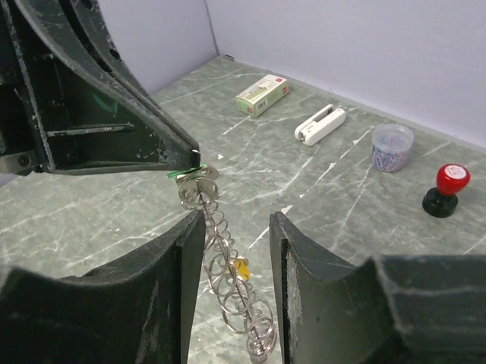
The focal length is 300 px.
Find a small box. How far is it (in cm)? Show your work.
Position in the image: (270, 89)
Opposite edges: (241, 111), (282, 78)
Size in the image = √((282 - 241)² + (111 - 78)²) = 53 px
Real size ≈ 11.8 cm
Distance = focal length · real size / size in the image = 300 · 11.8 / 53 = 66.8 cm
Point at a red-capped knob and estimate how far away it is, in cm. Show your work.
Position in the image: (452, 176)
Opposite edges: (453, 164), (453, 194)
Size in the image = 194 - 164 = 30 px
Real size ≈ 3.9 cm
Distance = focal length · real size / size in the image = 300 · 3.9 / 30 = 39.0 cm
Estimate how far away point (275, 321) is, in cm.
36.1
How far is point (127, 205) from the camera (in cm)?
52.7
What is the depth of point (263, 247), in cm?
43.2
